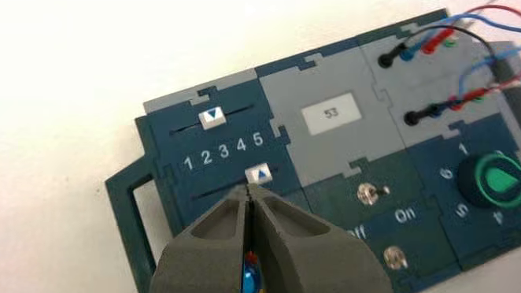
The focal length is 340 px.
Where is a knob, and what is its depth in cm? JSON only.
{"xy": [496, 183], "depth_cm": 26.7}
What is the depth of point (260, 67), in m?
0.296
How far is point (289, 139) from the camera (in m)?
0.284
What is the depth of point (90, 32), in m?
0.385
